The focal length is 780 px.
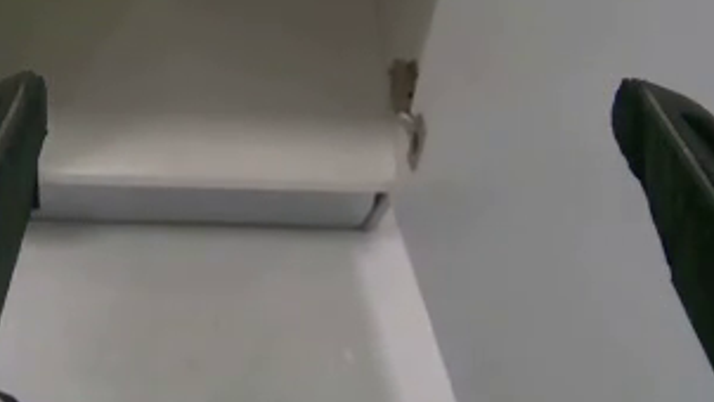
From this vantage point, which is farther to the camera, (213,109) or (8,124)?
(213,109)

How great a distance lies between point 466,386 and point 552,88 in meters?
0.29

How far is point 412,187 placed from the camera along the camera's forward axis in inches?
27.65

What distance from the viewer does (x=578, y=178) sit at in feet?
1.37

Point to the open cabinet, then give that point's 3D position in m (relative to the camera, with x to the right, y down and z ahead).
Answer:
(199,3), at (-0.181, -0.227, 0.857)

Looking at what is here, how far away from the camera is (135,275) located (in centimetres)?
79.2

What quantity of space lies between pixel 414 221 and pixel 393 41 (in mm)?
194

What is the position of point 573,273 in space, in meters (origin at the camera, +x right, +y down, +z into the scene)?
(0.115, 0.038, 0.434)

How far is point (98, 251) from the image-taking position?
0.80 m

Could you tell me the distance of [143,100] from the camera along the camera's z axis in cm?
77.3

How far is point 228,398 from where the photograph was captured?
0.73 m

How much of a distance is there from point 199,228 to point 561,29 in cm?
51.7

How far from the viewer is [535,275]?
480 millimetres

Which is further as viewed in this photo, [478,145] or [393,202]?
[393,202]

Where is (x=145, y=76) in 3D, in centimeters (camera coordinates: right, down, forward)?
(-22.4, -13.1, 79.0)

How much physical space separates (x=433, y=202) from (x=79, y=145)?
351 millimetres

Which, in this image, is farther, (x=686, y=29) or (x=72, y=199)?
(x=72, y=199)

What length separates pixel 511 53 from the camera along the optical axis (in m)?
0.47
